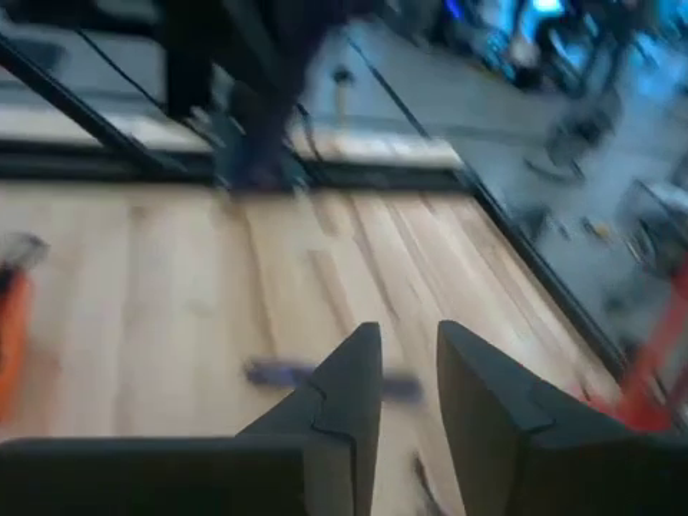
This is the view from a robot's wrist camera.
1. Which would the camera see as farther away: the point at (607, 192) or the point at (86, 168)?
The point at (607, 192).
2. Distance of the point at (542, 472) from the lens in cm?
5.7 centimeters.
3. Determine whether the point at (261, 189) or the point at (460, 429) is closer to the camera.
The point at (460, 429).
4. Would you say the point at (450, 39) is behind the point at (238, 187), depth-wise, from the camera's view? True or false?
True.
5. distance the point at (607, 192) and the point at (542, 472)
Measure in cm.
352.3 centimeters.
